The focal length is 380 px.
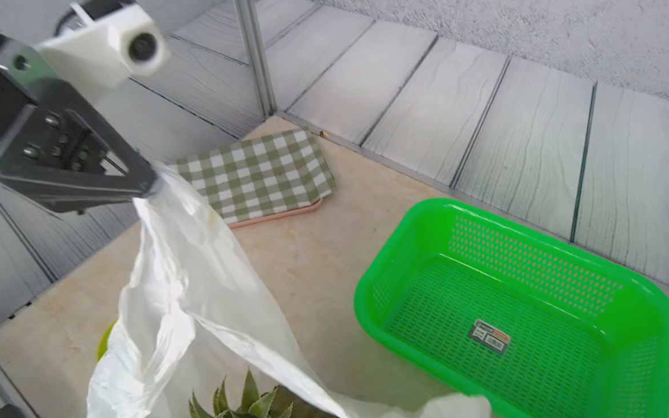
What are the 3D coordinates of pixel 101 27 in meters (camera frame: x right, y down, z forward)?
(-0.145, -0.104, 0.255)

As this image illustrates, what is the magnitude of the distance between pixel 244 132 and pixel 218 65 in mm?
162

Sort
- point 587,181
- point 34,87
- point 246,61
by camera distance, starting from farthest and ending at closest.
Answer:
point 246,61
point 587,181
point 34,87

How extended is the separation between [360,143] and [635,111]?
1.624ft

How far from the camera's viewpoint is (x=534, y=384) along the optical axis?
1.633 ft

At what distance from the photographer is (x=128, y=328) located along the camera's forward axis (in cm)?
24.2

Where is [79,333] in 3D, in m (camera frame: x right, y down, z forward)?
(-0.405, 0.187, 0.603)

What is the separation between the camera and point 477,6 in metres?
0.593

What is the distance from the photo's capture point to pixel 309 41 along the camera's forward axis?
81.4 cm

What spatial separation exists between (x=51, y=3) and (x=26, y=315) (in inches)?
17.85

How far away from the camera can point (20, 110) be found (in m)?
0.232

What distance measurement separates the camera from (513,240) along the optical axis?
56.2 cm

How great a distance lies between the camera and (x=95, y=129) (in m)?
0.242

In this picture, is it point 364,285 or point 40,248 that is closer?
point 364,285

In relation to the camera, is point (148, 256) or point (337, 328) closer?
point (148, 256)

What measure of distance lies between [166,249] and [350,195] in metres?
0.538

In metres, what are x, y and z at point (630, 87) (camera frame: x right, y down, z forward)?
(0.403, -0.152, 0.527)

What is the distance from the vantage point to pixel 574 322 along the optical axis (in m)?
0.551

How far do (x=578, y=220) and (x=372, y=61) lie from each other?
0.455 m

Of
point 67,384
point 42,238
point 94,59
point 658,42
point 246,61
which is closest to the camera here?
point 94,59

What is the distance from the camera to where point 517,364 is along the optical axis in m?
0.517

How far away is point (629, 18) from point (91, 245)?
929 millimetres

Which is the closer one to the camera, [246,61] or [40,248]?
[40,248]
